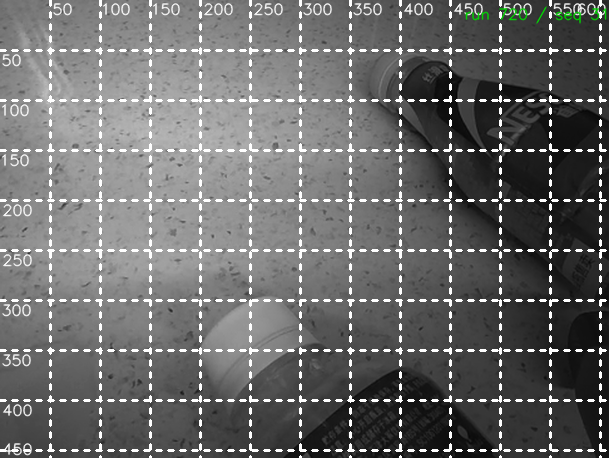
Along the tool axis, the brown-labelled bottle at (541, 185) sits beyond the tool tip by 92mm.
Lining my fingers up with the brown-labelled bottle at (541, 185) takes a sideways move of 75mm to the right.
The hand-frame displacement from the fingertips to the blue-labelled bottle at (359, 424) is 6mm to the right, 21mm down and 4mm forward.
